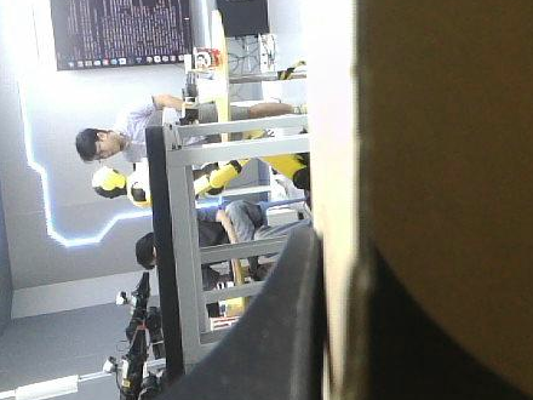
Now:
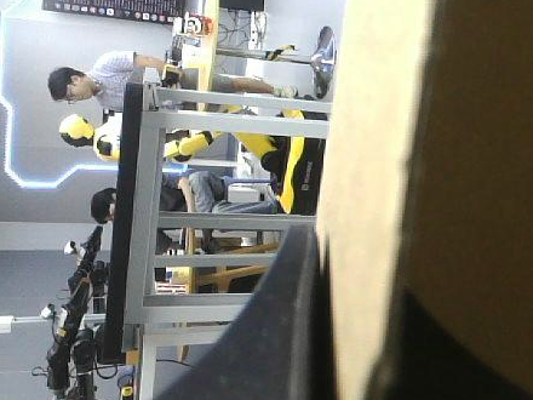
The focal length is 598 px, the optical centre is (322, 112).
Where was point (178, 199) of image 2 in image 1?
[219, 232]
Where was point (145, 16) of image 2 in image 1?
[157, 59]
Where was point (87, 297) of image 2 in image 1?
[146, 344]
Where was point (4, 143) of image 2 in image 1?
[42, 207]
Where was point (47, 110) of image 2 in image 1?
[78, 167]
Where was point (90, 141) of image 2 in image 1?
[123, 190]
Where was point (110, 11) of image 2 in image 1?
[122, 60]
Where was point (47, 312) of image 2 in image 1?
[109, 365]
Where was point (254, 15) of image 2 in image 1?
[262, 38]
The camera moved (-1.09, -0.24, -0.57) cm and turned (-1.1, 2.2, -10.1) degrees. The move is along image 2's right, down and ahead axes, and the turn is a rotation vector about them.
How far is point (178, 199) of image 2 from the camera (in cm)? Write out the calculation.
In image 1: (219, 232)
Lens distortion: small
Without the rotation = (219, 232) rotated by (1.1, -2.2, 10.1) degrees = (177, 199)
Parallax in x = 177 - 178 = -1 px, too small to triangulate
Depth by eye ≈ 445.1 cm
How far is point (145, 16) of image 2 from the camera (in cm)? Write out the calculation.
In image 1: (157, 59)
Lens distortion: small
Without the rotation = (157, 59) rotated by (1.1, -2.2, 10.1) degrees = (145, 16)
Parallax in x = 145 - 145 = 0 px, too small to triangulate
Depth by eye ≈ 553.5 cm
